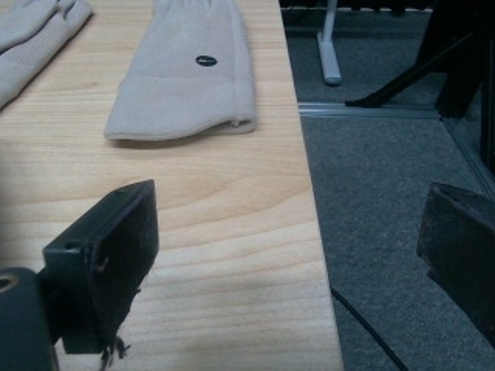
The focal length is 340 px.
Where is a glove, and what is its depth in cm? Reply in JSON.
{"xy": [186, 90], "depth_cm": 20.9}
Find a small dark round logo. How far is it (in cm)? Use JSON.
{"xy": [206, 61], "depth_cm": 23.4}
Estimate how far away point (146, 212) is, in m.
0.09
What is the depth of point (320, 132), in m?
1.20
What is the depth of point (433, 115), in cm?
127.6
